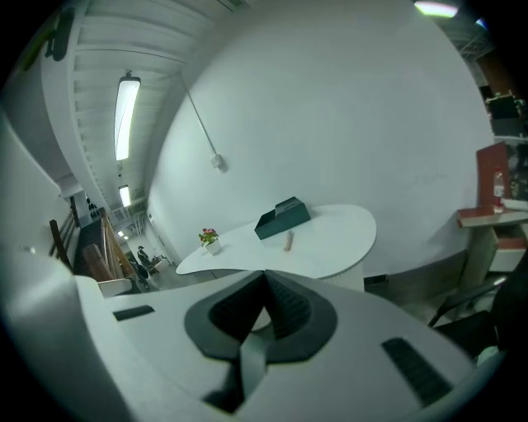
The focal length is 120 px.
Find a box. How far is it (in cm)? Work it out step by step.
Location: (282, 217)
Edge pixels: (255, 229), (305, 206)
Span in the image = √((305 - 255)² + (229 - 206)²) = 55 px
Physical span ≈ 24.4 cm
Distance = focal length × physical span / span in the image = 120 × 24.4 / 55 = 53.2 cm
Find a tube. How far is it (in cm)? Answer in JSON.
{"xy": [289, 240], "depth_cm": 44.5}
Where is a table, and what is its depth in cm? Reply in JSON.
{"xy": [338, 243], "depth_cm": 29.3}
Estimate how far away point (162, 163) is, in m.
1.521
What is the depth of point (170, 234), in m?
2.557
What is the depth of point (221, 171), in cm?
98.8
